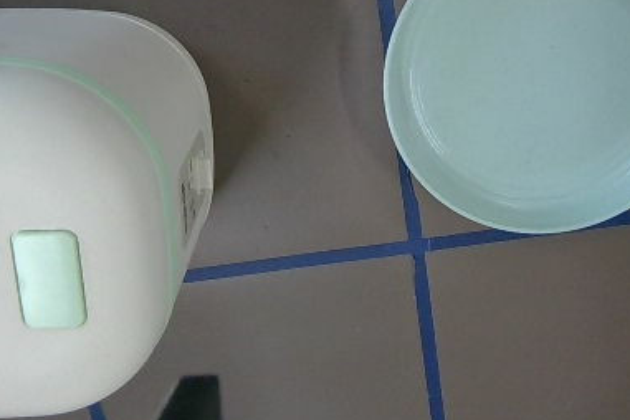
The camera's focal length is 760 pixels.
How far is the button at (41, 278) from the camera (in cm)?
30.9
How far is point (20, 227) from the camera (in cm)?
30.0
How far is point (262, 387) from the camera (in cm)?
54.7
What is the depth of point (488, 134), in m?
0.483
